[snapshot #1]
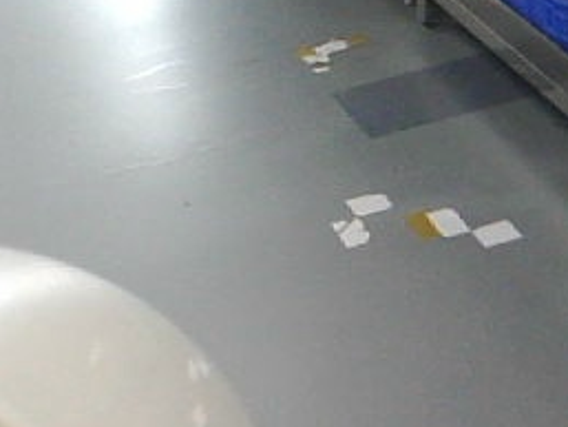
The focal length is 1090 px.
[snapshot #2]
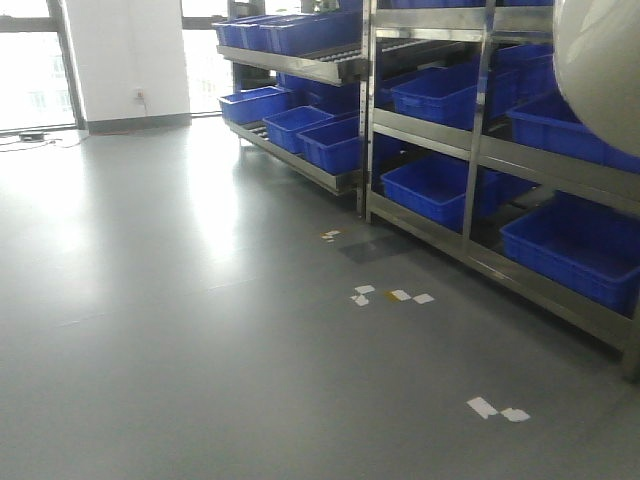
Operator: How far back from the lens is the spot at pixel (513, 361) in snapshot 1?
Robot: 4.8 ft.
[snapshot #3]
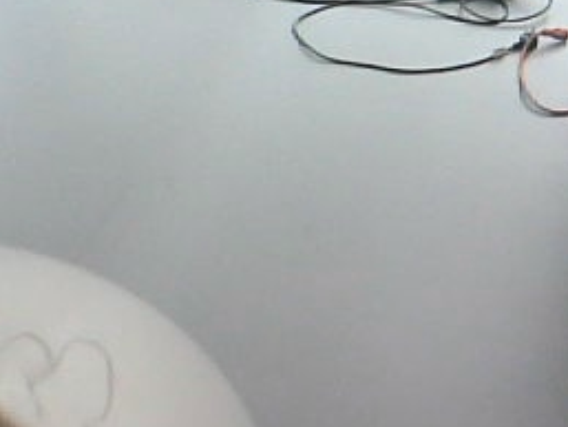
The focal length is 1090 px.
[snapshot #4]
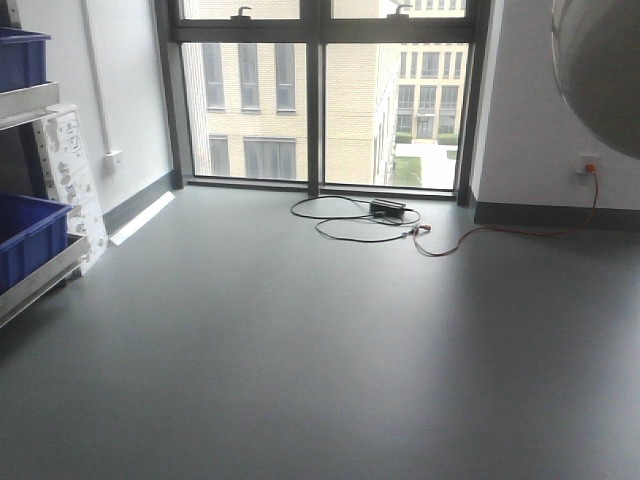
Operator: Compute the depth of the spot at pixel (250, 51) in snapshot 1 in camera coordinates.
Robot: The camera is 7.0 ft from the spot at pixel (250, 51) in snapshot 1.
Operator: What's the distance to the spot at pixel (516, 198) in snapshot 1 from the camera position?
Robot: I'd say 5.7 ft.
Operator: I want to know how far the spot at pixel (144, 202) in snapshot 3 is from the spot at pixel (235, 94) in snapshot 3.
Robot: approx 1.1 ft
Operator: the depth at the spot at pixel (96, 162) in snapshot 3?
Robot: About 6.2 ft from the camera.
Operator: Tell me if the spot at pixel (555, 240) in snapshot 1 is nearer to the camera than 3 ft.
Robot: No
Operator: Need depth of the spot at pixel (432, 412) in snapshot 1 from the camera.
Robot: Approximately 4.5 ft.
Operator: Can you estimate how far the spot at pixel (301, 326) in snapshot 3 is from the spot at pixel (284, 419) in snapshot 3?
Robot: Somewhere around 0.6 ft.
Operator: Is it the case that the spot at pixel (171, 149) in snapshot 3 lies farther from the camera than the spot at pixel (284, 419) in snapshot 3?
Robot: Yes
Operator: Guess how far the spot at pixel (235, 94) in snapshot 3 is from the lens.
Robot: 6.7 ft from the camera.
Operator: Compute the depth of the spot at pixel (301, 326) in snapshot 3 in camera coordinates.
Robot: Its depth is about 5.1 ft.
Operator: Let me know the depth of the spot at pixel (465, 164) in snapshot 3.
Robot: Roughly 6.0 ft from the viewpoint.
